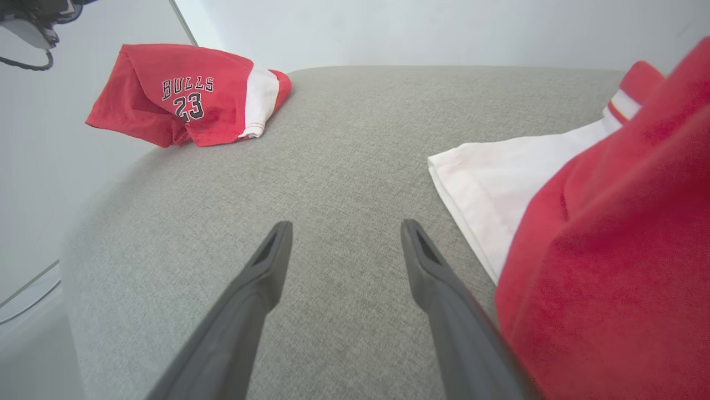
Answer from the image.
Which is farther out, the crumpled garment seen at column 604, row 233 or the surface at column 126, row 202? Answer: The surface at column 126, row 202
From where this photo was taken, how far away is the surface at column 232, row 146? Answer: 29.5 cm
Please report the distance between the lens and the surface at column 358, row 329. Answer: 12.3 cm
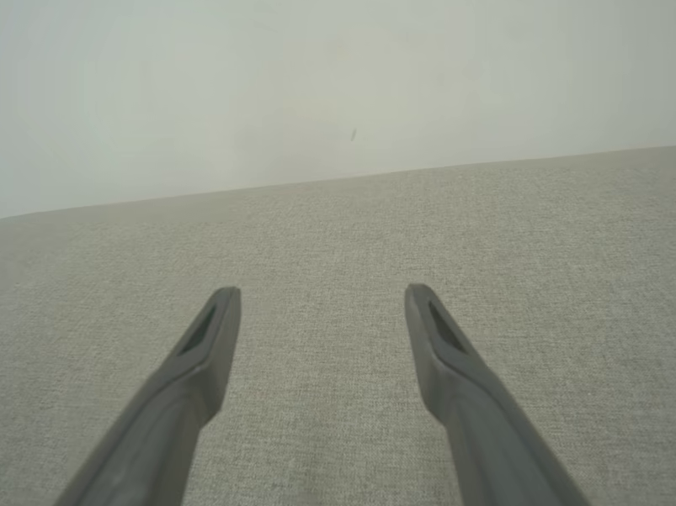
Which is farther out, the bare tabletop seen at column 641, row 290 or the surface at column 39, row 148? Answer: The surface at column 39, row 148
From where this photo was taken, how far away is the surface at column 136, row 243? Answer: 36.9 cm
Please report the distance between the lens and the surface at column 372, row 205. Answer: 35.5 cm
